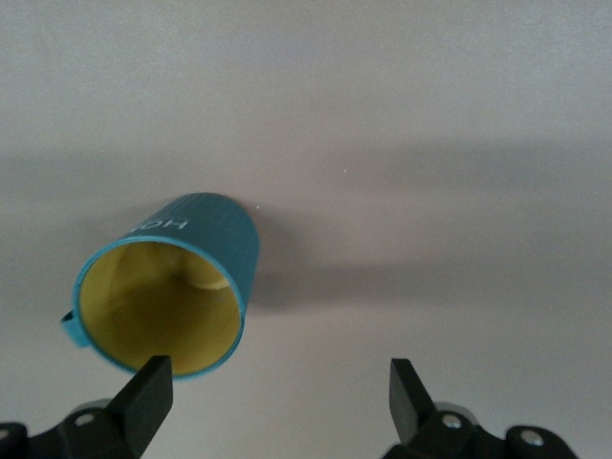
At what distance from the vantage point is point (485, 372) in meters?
0.314

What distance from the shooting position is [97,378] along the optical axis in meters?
0.315

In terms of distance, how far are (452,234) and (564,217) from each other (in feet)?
0.267

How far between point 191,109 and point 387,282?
18.4 cm

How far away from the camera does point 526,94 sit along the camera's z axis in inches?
9.22

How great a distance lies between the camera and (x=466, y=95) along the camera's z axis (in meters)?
0.234

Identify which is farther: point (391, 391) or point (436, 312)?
point (436, 312)

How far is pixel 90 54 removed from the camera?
0.225m

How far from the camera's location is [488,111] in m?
0.238

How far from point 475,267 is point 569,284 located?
0.256 feet

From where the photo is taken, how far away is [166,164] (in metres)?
0.250

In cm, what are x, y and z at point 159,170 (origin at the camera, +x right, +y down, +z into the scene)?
(-9.9, -4.0, 25.2)

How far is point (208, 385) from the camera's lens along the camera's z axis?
1.044 feet

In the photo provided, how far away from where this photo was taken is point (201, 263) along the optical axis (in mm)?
277

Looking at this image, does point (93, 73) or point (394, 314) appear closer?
point (93, 73)

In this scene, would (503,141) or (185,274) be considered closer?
(503,141)

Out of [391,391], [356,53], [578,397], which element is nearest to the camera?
[391,391]

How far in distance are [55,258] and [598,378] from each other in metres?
0.454

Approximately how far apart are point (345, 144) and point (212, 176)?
0.092 m

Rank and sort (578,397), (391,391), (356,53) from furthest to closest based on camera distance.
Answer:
(578,397) → (356,53) → (391,391)

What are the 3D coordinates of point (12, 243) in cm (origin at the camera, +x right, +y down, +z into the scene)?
(-21.4, 1.0, 27.0)

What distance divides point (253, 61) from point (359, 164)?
0.306ft

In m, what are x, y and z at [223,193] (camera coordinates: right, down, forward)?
(-0.057, -0.025, 0.258)
